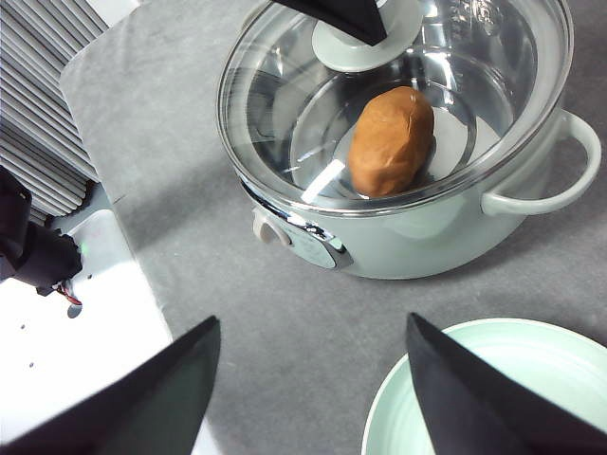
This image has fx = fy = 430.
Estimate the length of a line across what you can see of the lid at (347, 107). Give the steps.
Physical span ≈ 22.5 cm
Edges: (218, 111), (554, 103)
Span in pixels = sqrt((554 - 218)^2 + (111 - 103)^2) = 336 px
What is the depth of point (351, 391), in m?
0.345
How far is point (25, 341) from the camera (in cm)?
47.0
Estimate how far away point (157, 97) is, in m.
0.583
